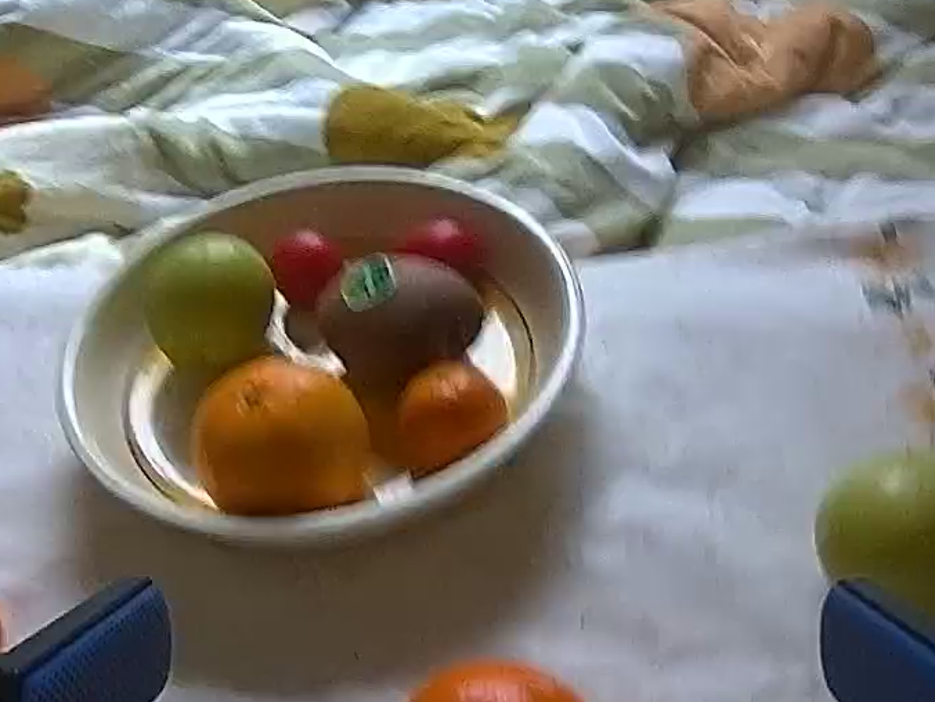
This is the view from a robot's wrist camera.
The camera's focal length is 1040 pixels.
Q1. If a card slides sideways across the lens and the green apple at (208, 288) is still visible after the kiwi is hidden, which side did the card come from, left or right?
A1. right

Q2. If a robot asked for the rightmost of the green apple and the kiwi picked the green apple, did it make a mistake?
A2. yes

